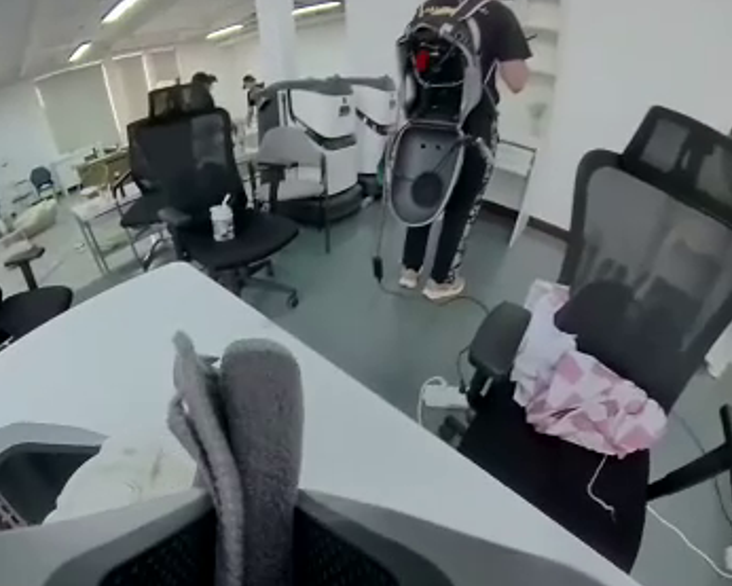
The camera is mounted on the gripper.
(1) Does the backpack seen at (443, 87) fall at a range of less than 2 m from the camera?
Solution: yes
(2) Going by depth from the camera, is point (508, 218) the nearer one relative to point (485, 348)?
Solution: no
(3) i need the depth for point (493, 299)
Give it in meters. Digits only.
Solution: 1.96
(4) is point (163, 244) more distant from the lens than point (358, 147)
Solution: no
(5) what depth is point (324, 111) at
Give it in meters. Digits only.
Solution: 2.13
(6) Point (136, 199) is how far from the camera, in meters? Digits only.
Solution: 1.86
